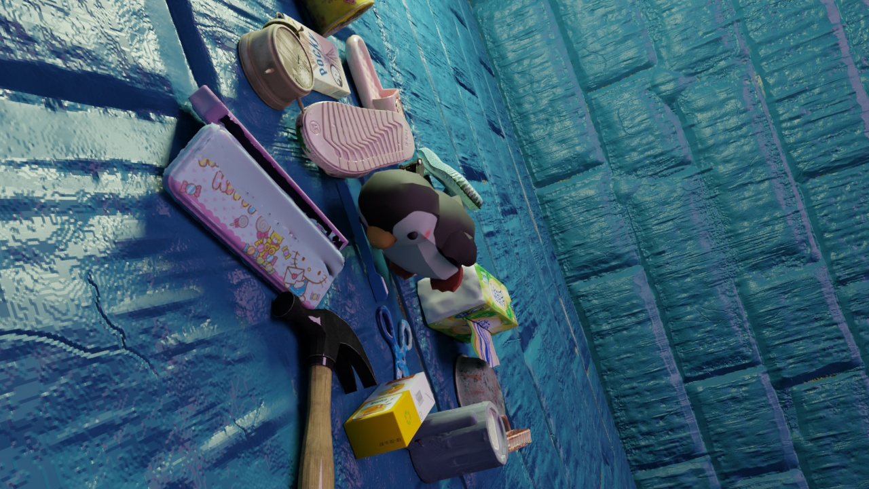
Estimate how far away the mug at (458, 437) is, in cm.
77.2
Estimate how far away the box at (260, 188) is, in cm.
59.9
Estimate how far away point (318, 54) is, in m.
0.839
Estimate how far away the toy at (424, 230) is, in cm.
81.3
